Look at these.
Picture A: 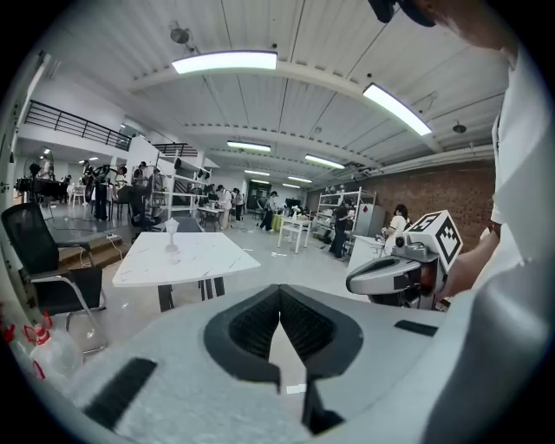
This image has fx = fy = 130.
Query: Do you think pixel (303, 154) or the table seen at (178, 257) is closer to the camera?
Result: table seen at (178, 257)
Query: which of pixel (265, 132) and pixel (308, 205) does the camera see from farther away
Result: pixel (308, 205)
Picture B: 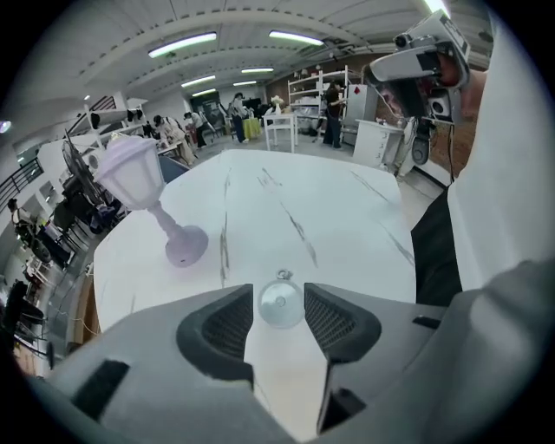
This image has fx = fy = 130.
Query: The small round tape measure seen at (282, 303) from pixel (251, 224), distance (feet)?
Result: 0.4
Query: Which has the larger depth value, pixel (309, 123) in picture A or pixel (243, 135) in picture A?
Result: pixel (243, 135) in picture A
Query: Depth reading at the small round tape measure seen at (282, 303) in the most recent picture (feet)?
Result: 0.4
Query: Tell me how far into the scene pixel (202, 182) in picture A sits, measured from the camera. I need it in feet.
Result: 12.8
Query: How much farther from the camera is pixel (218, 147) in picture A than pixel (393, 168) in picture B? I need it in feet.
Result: 8.4
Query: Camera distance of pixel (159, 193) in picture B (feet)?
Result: 0.4
